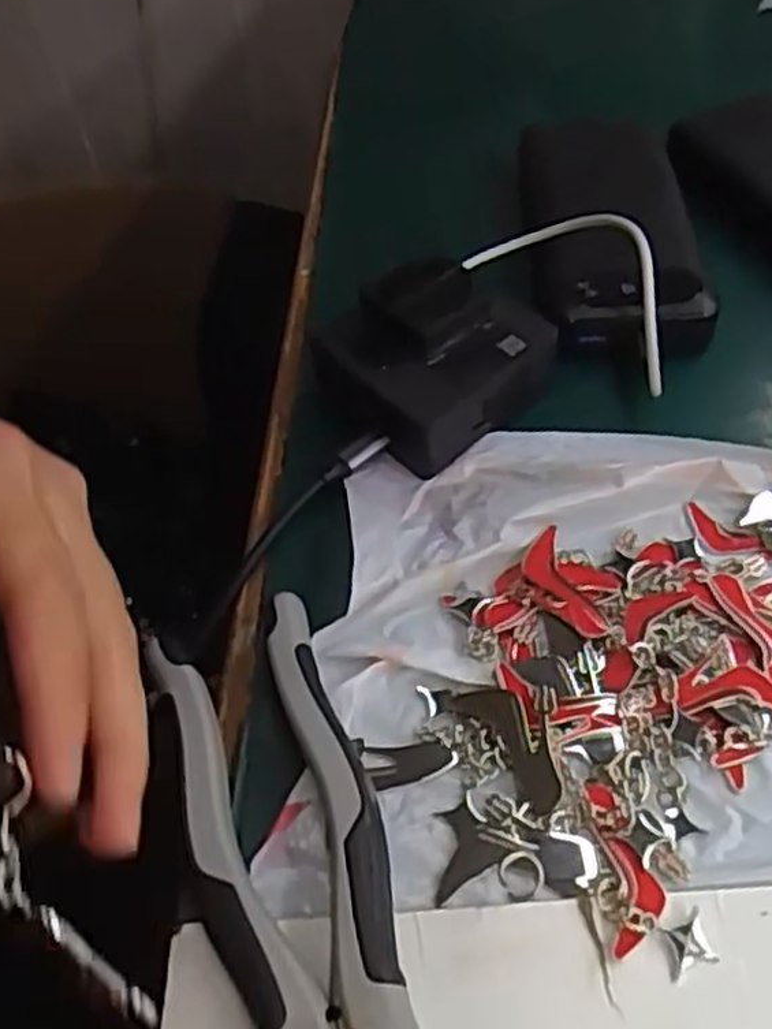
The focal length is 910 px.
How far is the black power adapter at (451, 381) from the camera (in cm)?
36.8
